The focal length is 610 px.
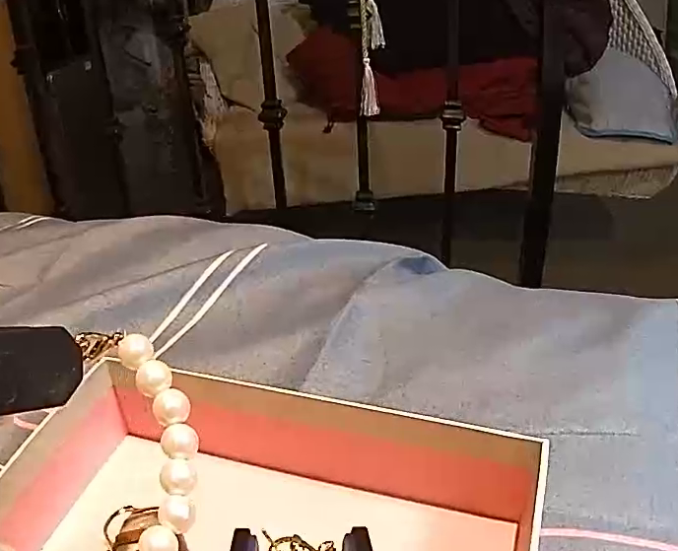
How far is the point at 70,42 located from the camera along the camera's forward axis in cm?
121.2

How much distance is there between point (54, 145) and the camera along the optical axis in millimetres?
813

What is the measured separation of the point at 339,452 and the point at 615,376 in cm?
16.1

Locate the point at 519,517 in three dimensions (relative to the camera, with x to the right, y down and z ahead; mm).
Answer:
(76, 97, 228)

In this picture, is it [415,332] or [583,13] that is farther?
[583,13]

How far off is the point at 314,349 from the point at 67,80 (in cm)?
106.8

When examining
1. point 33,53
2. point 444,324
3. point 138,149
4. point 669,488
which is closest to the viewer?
point 669,488

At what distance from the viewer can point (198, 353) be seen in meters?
0.331

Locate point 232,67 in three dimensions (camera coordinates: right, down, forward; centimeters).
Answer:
(-23.9, -49.4, 135.4)

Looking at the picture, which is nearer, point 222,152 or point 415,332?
point 415,332

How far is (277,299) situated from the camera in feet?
1.210

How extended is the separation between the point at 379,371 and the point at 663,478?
154mm

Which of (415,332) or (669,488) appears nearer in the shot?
(669,488)

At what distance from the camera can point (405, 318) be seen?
0.347 metres

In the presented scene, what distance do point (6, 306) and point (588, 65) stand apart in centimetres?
132.6

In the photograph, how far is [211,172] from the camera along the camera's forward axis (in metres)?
1.286

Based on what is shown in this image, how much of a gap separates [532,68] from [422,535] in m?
1.211

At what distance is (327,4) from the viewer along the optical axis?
1399 millimetres

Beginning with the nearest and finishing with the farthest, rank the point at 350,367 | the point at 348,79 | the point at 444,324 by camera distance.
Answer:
the point at 350,367 < the point at 444,324 < the point at 348,79

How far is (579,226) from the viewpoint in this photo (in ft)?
5.235

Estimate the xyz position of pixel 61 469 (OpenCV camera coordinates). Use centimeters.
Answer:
(-12.0, 8.1, 23.3)

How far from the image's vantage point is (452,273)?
0.402 metres

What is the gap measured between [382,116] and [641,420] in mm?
1025
